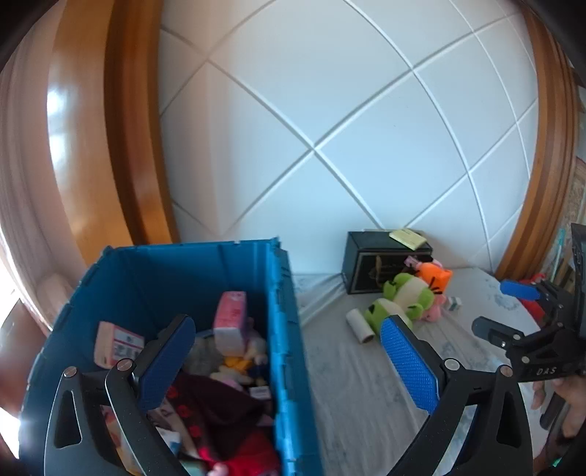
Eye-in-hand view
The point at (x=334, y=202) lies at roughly 27.3 in from the camera.
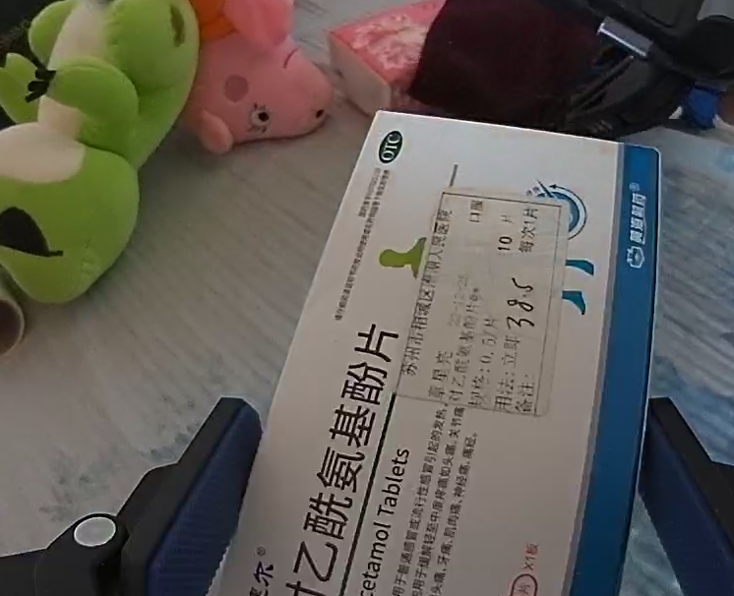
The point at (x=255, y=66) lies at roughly 15.4 in from the camera.
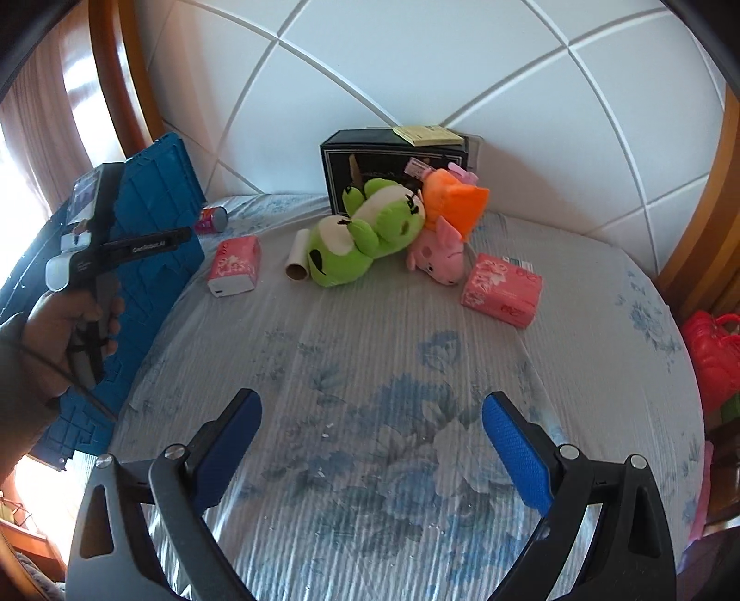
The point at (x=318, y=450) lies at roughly 12.8 in from the camera.
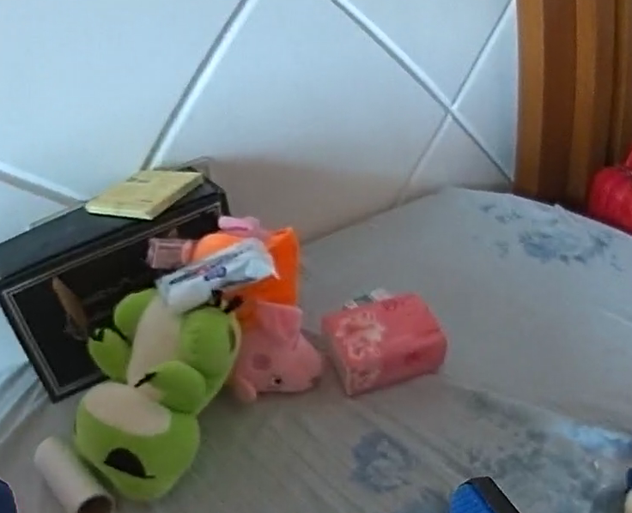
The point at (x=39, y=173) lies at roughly 23.1 in from the camera.
